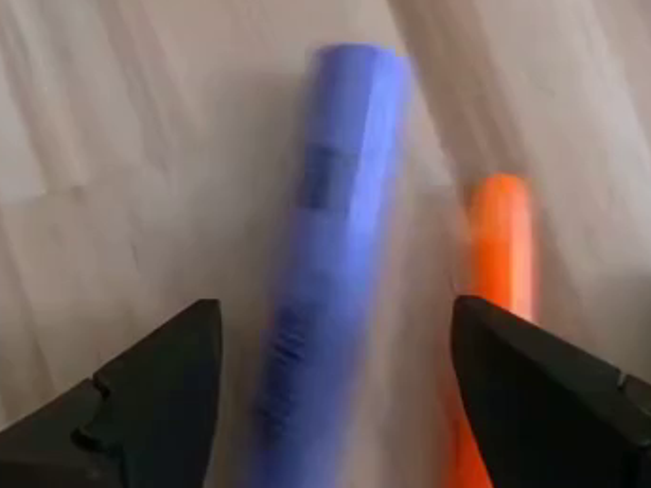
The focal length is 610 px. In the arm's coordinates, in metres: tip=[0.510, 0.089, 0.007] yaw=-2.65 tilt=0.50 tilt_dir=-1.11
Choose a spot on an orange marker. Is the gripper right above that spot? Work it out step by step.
Orange marker: at (498, 214)
Where the gripper would land: (345, 321)
Error right in the image ~ 0.031 m
Error up in the image ~ 0.021 m
Image right, in the arm's axes = (cos(yaw), sin(yaw)) = (cos(-2.65), sin(-2.65)) = (-0.882, -0.472)
Image up, in the arm's axes = (-sin(yaw), cos(yaw)) = (0.472, -0.882)
Move = error right * image right + error up * image up = 0.031 * (-0.882, -0.472) + 0.021 * (0.472, -0.882) = (-0.017, -0.033) m
Target = tip + move = (0.510, 0.089) + (-0.017, -0.033) = (0.493, 0.056) m
Length of the move = sqrt((-0.017)**2 + (-0.033)**2) = 0.037 m
Lined up (within 0.02 m)? 0.037 >= 0.02, so no
